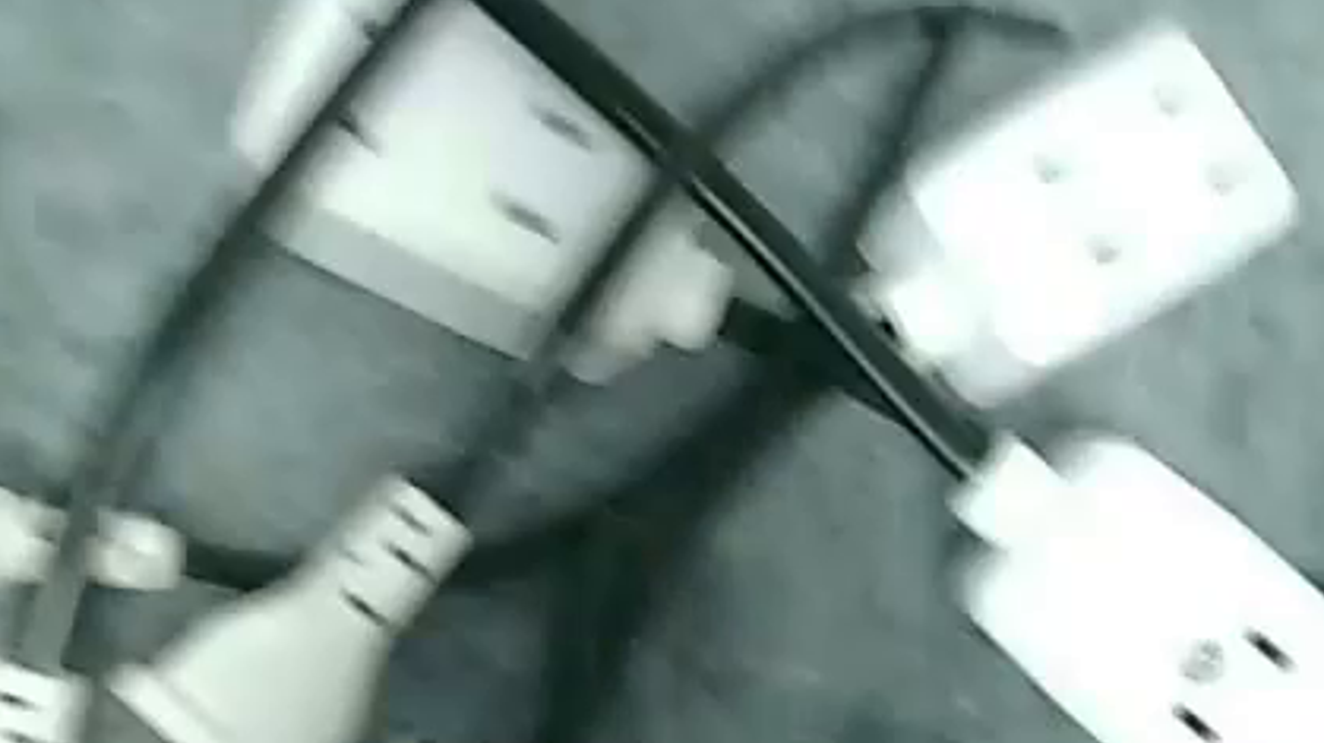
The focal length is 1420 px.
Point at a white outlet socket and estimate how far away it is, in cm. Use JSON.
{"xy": [1044, 235], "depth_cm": 17.4}
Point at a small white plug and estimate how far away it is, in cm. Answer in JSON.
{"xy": [263, 693], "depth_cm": 15.1}
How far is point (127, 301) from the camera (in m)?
0.17
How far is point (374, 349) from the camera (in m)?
0.17
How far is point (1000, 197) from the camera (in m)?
0.17
